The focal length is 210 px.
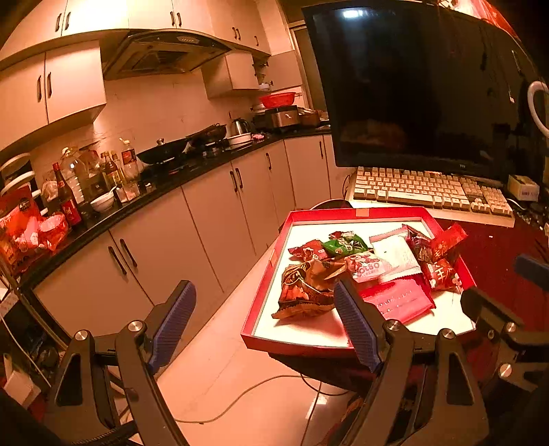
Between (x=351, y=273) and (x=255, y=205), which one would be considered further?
(x=255, y=205)

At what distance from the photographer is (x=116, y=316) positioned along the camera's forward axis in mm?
615

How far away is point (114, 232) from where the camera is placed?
0.62m

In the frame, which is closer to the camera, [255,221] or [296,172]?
[255,221]

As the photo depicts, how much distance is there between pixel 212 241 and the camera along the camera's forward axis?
3.529 feet

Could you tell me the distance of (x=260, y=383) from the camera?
739 mm

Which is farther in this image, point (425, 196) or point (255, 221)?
point (255, 221)

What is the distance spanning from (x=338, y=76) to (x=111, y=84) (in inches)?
51.84

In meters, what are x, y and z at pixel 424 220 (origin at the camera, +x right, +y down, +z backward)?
(0.286, -0.010, -0.304)

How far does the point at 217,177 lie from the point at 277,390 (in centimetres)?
106.0

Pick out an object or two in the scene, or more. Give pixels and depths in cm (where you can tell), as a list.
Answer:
- crumpled brown bag [305,292]: 19.0 cm
- red-rimmed tray [357,214]: 35.5 cm
- white pack [394,254]: 21.7 cm
- flat pink-red pack [397,300]: 18.1 cm
- green packet [343,244]: 24.3 cm
- floor [257,414]

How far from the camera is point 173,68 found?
1119mm

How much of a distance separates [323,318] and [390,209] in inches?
9.51

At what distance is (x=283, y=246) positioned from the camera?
1.069ft

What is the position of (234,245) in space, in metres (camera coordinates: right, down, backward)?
(-0.178, 0.109, -1.241)

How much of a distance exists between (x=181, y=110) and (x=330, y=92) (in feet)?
4.42

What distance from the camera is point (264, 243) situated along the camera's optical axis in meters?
1.53

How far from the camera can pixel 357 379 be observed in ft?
0.46
